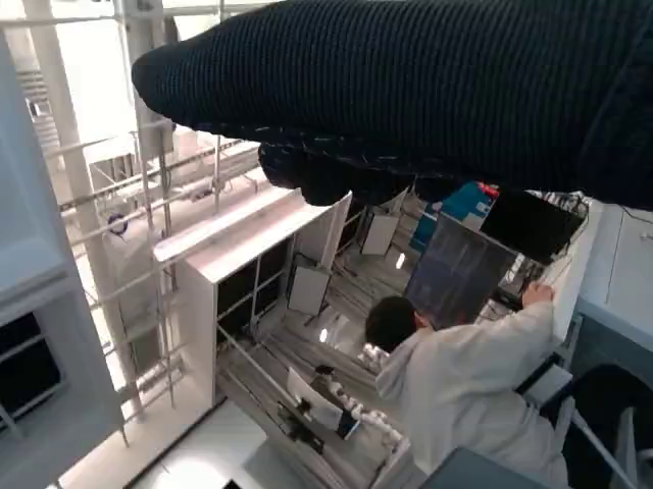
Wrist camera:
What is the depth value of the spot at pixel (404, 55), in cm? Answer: about 6.1 cm
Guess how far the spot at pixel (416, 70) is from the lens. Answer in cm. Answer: about 6.0 cm
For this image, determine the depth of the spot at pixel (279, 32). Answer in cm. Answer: about 7.0 cm
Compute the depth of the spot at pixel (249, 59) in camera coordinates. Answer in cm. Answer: about 7.3 cm
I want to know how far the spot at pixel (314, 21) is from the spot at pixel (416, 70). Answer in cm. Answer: about 1.9 cm
